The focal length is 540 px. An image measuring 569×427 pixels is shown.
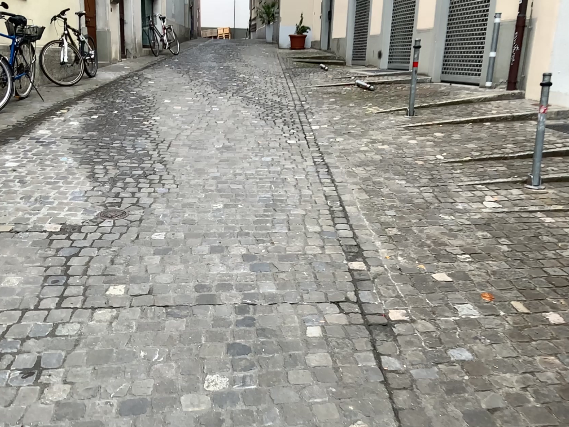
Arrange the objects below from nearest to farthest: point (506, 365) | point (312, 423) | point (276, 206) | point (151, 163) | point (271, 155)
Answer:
point (312, 423) < point (506, 365) < point (276, 206) < point (151, 163) < point (271, 155)

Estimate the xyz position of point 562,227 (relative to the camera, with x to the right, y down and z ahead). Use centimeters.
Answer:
(178, 9, 355)

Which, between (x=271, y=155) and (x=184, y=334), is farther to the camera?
(x=271, y=155)

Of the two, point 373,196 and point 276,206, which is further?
point 373,196

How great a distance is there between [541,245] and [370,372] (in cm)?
174

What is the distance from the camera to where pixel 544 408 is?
6.39ft

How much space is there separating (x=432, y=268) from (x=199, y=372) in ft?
4.77

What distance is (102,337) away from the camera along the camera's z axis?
2225 mm

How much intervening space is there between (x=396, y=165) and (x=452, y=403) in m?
2.98

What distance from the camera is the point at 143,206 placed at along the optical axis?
11.7 ft

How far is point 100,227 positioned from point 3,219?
0.62 metres

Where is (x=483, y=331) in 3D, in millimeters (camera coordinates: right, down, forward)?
(858, 512, 2385)

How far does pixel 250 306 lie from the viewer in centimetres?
249

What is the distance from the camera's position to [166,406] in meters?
1.87

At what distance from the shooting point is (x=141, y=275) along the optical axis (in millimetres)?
2710

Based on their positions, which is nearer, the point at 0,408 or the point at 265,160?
the point at 0,408

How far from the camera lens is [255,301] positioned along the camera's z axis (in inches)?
99.9

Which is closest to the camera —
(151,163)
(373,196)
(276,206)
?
(276,206)

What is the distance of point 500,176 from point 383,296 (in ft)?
7.95

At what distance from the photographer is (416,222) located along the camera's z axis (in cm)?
354

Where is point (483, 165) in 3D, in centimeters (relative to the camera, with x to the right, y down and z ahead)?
(173, -42, 482)

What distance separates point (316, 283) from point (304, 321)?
1.17 ft

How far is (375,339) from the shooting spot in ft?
7.54
